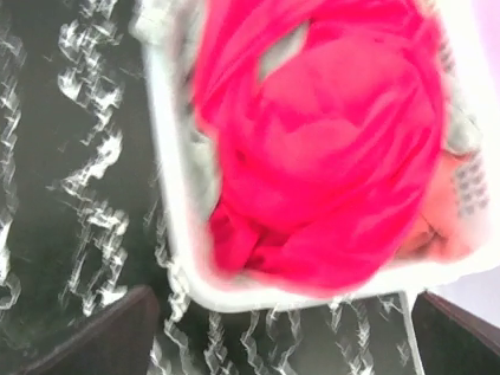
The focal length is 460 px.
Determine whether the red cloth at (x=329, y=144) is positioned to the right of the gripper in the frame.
yes
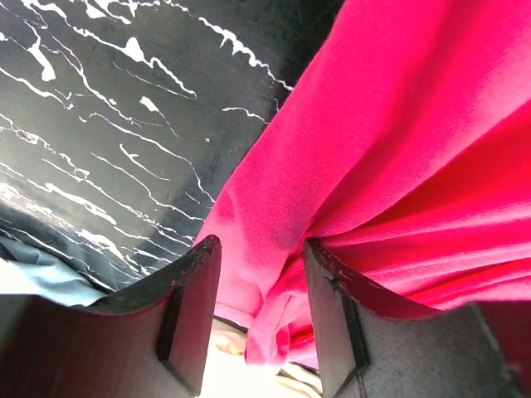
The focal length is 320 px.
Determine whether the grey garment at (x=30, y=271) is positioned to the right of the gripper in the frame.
no
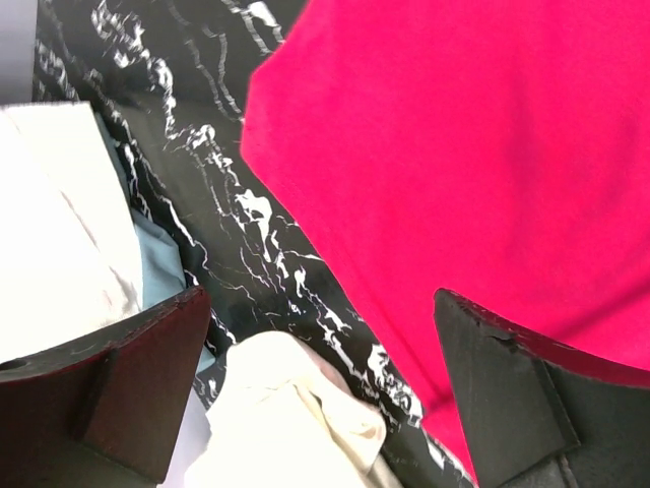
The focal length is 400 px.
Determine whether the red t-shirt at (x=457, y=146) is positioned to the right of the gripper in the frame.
yes
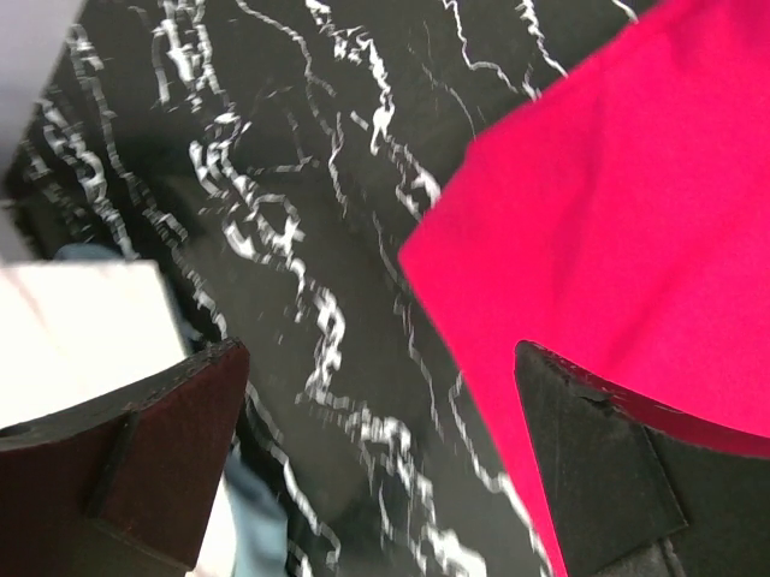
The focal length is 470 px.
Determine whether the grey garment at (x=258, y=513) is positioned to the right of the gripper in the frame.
no
